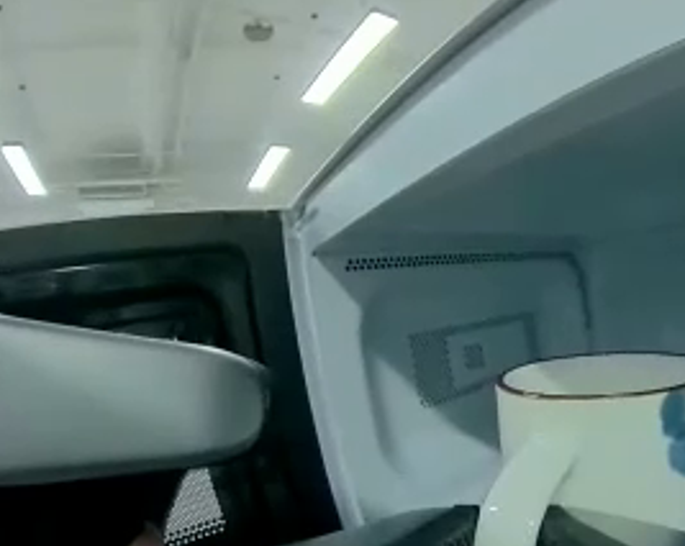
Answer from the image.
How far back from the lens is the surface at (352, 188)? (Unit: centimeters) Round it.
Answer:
17 centimeters
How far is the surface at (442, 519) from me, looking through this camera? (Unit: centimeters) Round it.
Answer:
9 centimeters
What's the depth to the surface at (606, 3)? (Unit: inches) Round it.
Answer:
2 inches
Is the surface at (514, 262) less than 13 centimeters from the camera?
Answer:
No
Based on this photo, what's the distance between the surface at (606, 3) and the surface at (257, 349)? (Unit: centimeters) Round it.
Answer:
21 centimeters
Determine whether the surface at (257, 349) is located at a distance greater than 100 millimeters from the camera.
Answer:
Yes
